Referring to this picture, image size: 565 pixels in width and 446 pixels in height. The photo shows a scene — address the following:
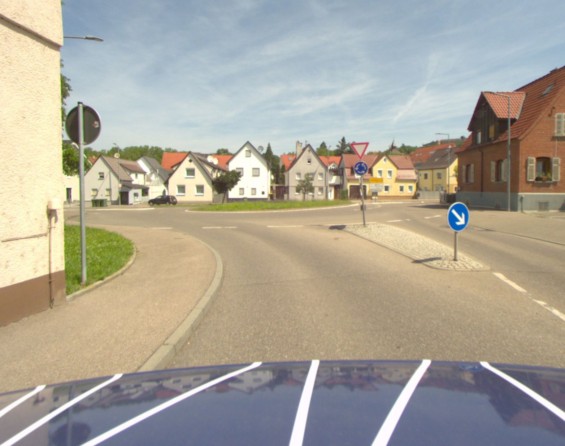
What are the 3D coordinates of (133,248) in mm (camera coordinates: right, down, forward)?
(-4209, 698, 10064)

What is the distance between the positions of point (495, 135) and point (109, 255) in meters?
25.0

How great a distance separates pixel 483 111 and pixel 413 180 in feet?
98.8

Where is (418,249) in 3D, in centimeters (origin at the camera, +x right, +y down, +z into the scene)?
(379, 73, 882)

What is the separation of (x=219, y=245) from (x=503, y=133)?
21.5 m

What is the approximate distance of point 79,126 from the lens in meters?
5.05

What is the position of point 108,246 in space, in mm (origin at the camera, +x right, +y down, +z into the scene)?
(-4579, 591, 9409)

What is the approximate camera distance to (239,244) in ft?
36.5

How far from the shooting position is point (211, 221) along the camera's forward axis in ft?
61.0

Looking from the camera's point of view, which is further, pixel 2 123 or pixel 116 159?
pixel 116 159

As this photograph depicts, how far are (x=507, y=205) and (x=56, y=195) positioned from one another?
948 inches

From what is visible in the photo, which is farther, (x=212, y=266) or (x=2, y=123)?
(x=212, y=266)

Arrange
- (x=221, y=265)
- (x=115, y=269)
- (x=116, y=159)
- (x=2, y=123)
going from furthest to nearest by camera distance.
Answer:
(x=116, y=159) > (x=221, y=265) > (x=115, y=269) > (x=2, y=123)

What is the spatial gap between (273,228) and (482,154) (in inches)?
741

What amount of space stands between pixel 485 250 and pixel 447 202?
80.5 feet

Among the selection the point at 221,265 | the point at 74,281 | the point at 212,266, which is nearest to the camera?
the point at 74,281

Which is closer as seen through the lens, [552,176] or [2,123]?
[2,123]

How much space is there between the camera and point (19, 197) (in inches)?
157

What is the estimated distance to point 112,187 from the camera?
4954cm

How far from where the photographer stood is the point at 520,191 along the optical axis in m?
19.1

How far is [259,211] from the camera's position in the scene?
76.2 feet

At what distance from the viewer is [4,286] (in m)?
3.89

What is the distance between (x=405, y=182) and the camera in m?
52.8
